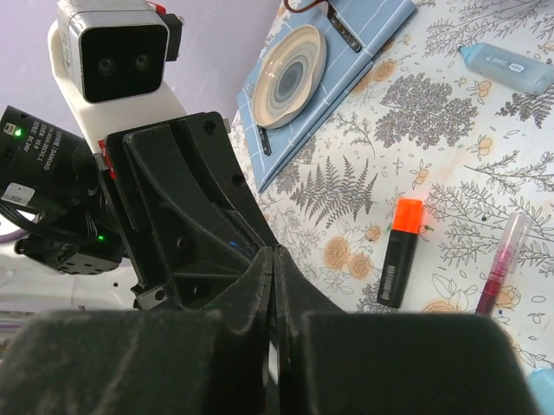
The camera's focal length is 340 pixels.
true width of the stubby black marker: 0.024 m.
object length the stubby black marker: 0.103 m.
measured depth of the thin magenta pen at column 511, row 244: 0.258 m.
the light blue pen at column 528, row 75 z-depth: 0.273 m.
